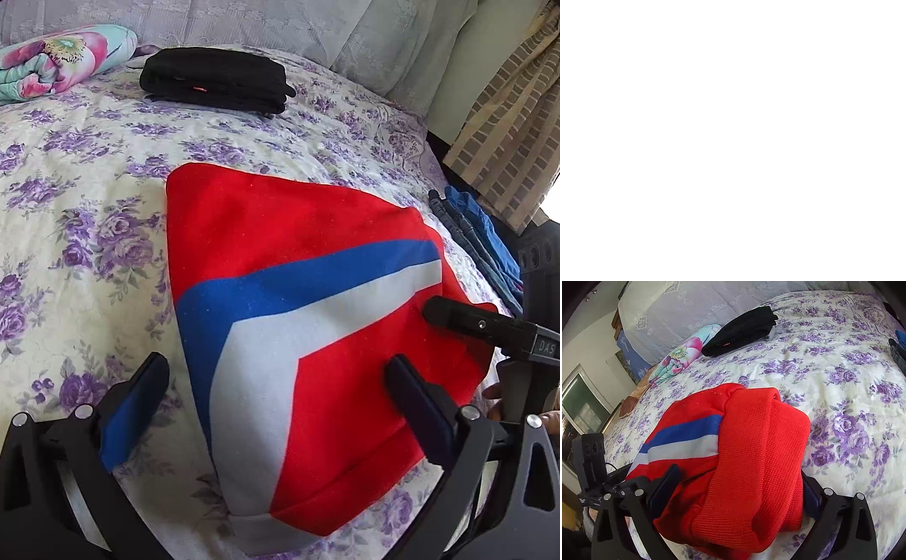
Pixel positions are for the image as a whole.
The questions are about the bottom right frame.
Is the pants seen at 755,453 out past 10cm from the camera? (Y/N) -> N
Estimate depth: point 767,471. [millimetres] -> Around 75mm.
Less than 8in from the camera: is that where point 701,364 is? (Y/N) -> N
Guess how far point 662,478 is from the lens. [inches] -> That's 3in.
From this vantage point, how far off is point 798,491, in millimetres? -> It's 71mm away.
